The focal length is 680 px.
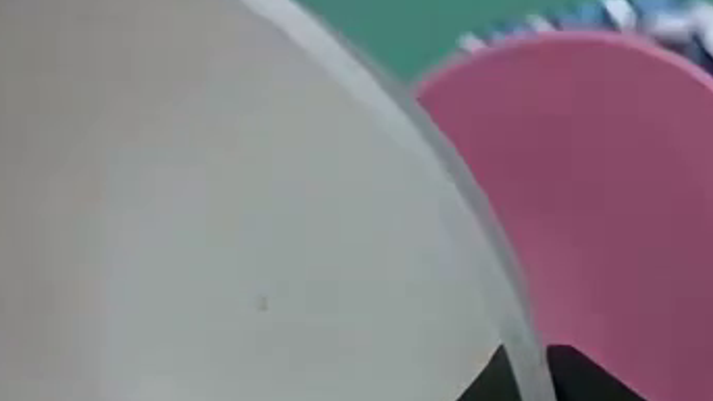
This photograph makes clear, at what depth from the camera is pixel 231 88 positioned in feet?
0.372

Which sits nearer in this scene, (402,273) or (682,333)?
(402,273)

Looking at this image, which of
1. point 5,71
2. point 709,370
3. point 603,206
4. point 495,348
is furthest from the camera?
point 603,206

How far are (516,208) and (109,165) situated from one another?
16.9 centimetres

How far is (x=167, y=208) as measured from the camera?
131 mm

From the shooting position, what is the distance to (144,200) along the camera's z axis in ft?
0.432

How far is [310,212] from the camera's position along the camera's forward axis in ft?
0.382

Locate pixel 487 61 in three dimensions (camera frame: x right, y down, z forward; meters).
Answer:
(0.046, -0.049, 0.236)

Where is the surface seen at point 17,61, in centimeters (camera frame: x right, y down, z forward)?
(-5.5, -2.2, 12.5)

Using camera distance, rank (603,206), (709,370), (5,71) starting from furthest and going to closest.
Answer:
(603,206)
(709,370)
(5,71)

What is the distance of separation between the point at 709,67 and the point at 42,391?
21.8cm

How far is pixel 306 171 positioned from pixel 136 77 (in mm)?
32

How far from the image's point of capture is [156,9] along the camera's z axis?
111 millimetres

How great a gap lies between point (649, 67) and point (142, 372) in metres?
0.173

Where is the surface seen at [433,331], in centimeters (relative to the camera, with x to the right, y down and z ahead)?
(1.3, 2.1, 10.8)

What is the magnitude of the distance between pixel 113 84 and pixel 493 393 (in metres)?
0.081

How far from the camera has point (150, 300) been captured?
5.52 inches

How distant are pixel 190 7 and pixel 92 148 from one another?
0.036m

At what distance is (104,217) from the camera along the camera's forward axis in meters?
0.136

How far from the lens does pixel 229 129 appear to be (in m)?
0.117

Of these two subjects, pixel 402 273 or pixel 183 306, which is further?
pixel 183 306

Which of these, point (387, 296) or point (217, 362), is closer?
point (387, 296)

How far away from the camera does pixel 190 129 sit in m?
0.121
